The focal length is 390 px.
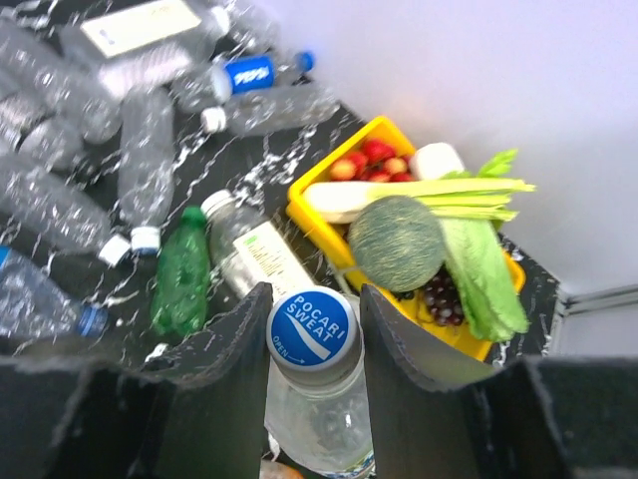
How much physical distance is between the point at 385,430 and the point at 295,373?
0.035 m

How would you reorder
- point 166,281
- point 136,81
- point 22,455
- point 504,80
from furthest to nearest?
point 504,80, point 136,81, point 166,281, point 22,455

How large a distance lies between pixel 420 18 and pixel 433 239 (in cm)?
31.6

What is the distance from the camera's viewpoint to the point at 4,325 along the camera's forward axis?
1.272 feet

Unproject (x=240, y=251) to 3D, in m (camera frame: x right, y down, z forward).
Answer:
(-0.095, 0.009, 0.451)

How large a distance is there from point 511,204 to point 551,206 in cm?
6.4

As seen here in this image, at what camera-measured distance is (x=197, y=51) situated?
0.563 metres

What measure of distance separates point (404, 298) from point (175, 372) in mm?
557

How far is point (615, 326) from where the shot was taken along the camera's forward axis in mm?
717

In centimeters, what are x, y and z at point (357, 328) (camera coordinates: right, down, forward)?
(1.1, 2.6, 12.1)

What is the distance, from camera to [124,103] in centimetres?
49.5

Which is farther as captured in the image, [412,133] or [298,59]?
[412,133]

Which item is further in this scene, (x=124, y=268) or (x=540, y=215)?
(x=540, y=215)

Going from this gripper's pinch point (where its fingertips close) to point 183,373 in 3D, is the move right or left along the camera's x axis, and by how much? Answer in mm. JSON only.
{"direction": "left", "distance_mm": 23}

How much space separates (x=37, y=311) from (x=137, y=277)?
0.106m

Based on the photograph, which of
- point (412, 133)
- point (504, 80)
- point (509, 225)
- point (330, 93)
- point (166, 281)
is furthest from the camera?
point (509, 225)

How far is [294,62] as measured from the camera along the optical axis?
64.1cm

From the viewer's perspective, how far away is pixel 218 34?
589mm

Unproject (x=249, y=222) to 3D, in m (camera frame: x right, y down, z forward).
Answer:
(-0.088, -0.026, 0.471)

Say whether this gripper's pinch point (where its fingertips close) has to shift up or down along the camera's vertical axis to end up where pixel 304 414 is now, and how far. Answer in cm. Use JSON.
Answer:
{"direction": "down", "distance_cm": 5.3}

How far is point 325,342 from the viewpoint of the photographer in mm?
117

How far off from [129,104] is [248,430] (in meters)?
0.515

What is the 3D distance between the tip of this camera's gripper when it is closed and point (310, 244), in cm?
43.4

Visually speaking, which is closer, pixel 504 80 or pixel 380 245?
pixel 380 245

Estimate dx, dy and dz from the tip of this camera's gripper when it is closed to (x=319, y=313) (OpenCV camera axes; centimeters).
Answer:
(0.1, 0.2, -2.8)

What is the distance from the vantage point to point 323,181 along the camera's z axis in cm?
57.6

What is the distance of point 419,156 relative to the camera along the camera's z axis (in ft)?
1.895
